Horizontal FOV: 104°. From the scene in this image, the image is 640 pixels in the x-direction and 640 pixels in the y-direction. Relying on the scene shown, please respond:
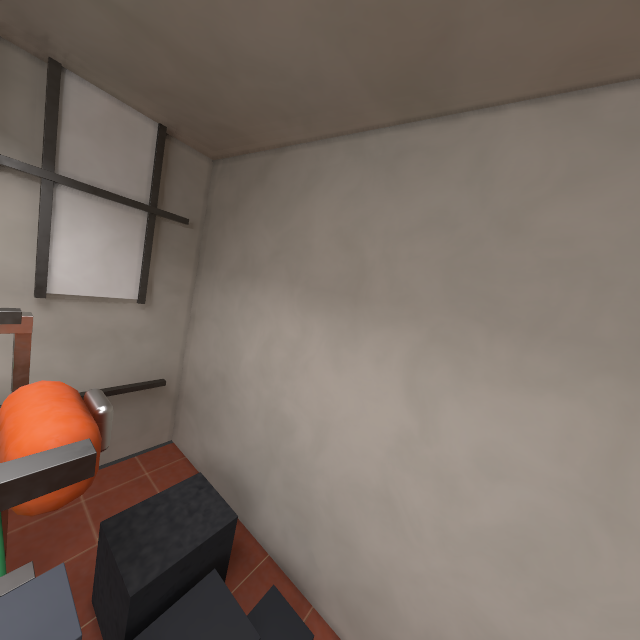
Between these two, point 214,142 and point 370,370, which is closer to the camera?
point 370,370

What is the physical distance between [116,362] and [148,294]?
2.079ft

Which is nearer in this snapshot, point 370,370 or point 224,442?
point 370,370

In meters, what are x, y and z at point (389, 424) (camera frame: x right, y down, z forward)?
(0.368, 0.553, 1.308)

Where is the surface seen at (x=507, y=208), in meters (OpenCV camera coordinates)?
(0.782, -0.465, 1.031)

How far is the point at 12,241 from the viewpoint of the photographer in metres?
1.515

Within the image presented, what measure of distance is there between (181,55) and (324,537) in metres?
2.713

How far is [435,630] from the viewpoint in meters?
1.167

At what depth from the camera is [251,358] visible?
6.417 feet

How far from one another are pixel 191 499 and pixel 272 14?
2.407 m

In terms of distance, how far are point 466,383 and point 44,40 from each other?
2.698 meters

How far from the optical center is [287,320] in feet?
5.706

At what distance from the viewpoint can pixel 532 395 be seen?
97.8cm

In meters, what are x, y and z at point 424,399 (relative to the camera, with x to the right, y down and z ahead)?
(0.511, 0.389, 1.209)

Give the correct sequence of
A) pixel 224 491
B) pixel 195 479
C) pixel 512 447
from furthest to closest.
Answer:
pixel 224 491 > pixel 195 479 > pixel 512 447

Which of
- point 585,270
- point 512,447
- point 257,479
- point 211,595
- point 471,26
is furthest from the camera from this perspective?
point 257,479

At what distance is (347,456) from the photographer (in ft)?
4.757

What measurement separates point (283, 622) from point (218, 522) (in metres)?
0.572

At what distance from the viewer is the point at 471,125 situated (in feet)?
3.643

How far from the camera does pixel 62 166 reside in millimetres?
1540

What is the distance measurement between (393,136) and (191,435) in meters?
2.942

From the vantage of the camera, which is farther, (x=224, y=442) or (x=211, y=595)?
(x=224, y=442)

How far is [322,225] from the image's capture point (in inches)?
62.05
